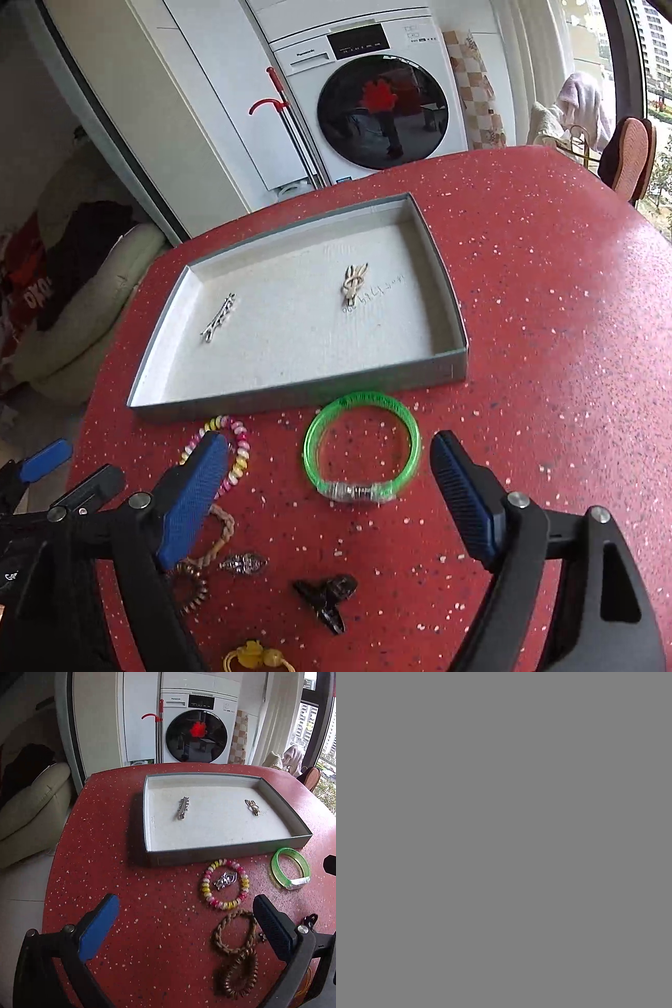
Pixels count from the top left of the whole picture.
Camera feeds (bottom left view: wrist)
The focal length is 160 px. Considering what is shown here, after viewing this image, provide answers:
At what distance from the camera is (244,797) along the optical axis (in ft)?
1.056

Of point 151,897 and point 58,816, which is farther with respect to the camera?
point 58,816

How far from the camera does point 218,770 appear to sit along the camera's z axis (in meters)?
0.428

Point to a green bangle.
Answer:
(290, 868)

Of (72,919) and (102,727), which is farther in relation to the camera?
(102,727)

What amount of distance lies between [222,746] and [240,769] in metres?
0.885

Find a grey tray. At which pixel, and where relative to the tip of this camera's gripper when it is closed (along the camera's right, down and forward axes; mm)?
(284, 843), offset (170, -40, 76)

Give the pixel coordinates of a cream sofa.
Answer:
(23, 812)

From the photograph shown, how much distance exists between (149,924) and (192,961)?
63mm

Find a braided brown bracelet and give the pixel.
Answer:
(235, 930)

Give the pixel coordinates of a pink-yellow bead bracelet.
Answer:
(225, 884)

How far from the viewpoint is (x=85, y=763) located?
0.831m

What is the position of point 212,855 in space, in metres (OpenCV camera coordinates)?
(0.058, 0.020, 0.202)

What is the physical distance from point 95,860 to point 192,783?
0.843ft

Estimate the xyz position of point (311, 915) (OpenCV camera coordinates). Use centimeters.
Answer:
(18.3, 9.7, 12.5)

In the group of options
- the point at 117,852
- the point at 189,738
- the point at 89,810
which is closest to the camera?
the point at 117,852

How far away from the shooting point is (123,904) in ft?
0.581

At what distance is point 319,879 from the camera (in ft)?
0.578

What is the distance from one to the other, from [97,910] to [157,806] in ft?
0.780

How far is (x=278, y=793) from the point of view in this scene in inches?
11.26

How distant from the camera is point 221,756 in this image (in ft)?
3.865

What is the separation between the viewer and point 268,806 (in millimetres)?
302

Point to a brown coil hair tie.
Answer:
[240, 974]
